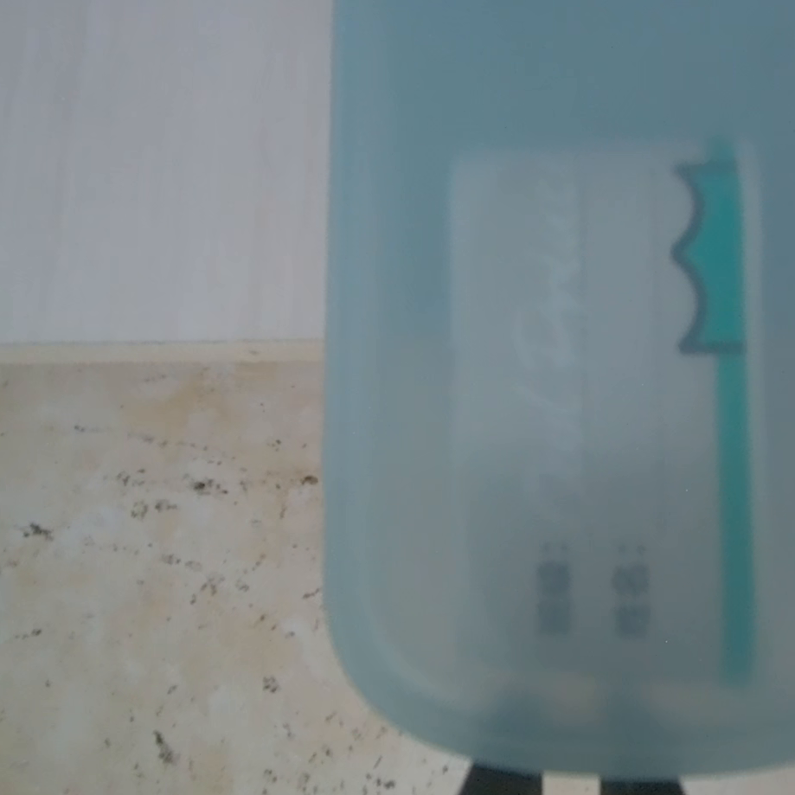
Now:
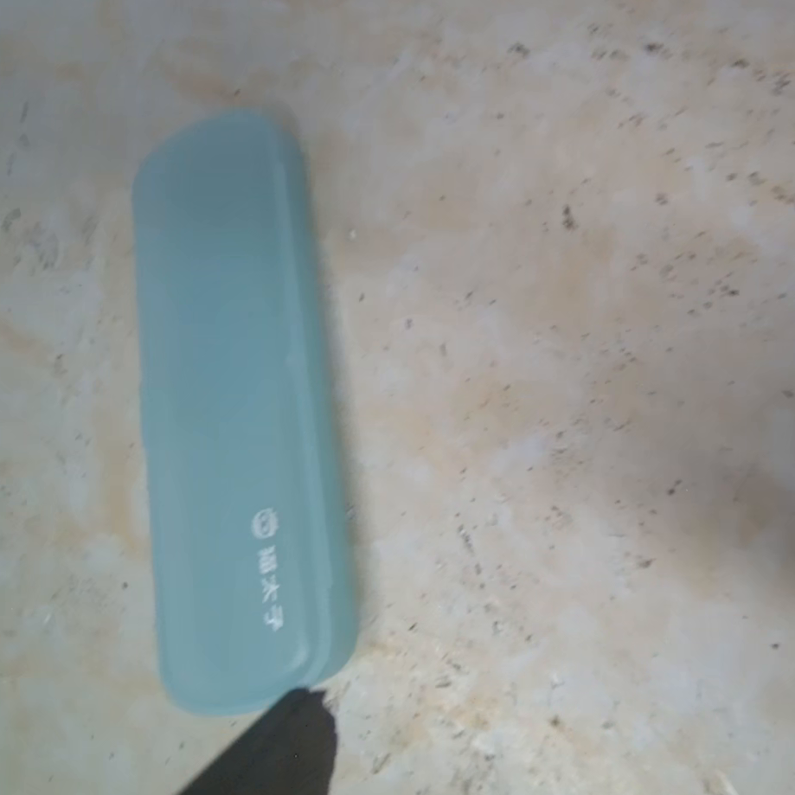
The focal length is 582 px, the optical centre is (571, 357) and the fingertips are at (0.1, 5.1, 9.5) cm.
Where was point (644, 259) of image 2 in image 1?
[273, 776]
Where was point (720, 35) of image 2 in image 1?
[275, 450]
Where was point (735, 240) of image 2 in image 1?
[369, 716]
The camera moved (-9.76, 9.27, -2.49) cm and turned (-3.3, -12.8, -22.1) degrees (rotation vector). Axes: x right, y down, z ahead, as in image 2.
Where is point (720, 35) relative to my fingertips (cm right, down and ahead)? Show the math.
In image 1: (275, 450)
Lens distortion: small
Without the rotation = (275, 450) rotated by (3.3, 12.8, 22.1) degrees = (416, 326)
Parallax in x = 416 − 720 = -304 px
Pixels from centre = 416 − 571 = -155 px
Depth = (focal length × move right − pixels from centre × move ahead) ÷ parallax = (582 × (-9.76) − (-155) × (-2.49)) ÷ (-304) = (-5680.32 − 385.95) ÷ (-304) = -6066.27 ÷ (-304) = 20.0 cm
Right of the camera ≈ 5.1 cm
Down from the camera ≈ -10.3 cm
Offset = (right, down, depth) − fingertips = (5.1, -10.3, 20.0) − (0.1, 5.1, 9.5) = (5.0, -15.4, 10.5) cm
Would closing now pinch that exact spot? no
